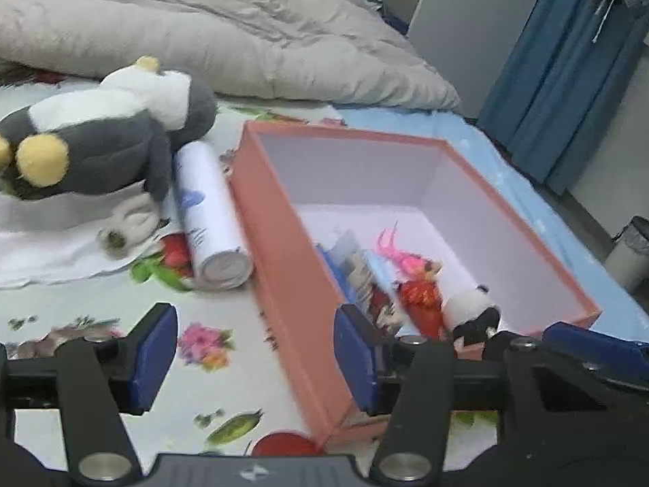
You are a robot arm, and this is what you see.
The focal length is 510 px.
Input: Which vertical edge of the picture, left or right, is nearest to the grey-and-white plush penguin?
Output: left
Input: After a horizontal flip of the picture, would the rolled white tube sit further to the left or right than the grey-and-white plush penguin?
Output: left
